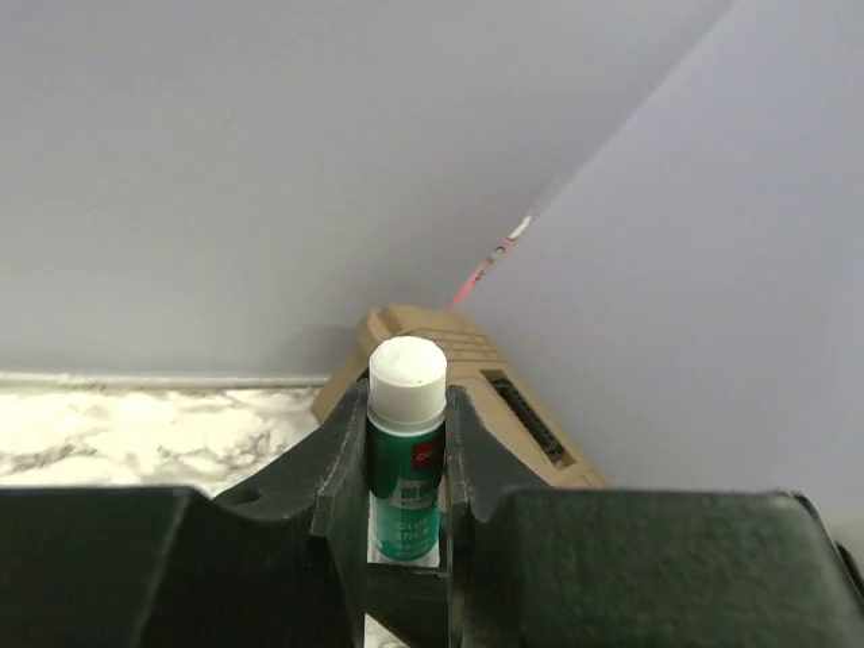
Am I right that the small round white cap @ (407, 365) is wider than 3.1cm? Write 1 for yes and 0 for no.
0

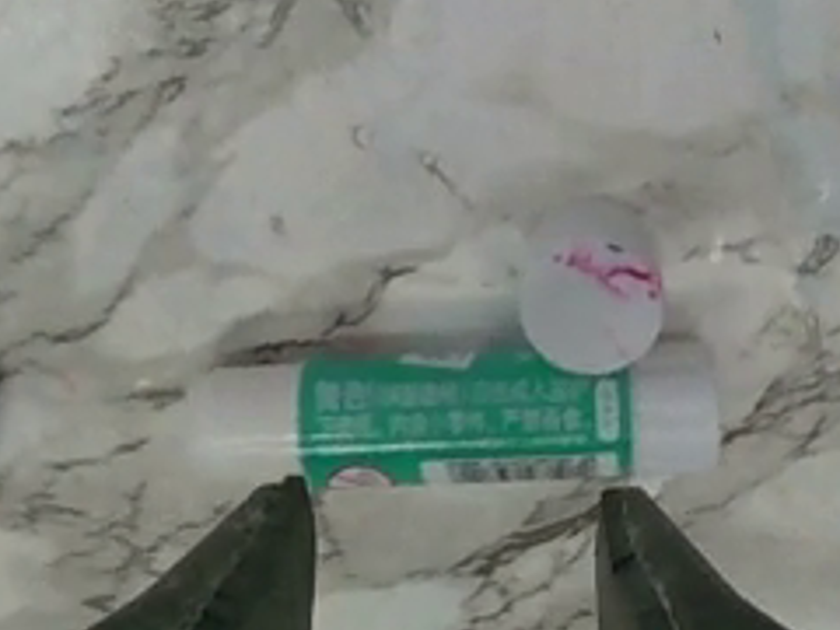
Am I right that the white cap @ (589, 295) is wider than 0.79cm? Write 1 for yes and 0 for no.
1

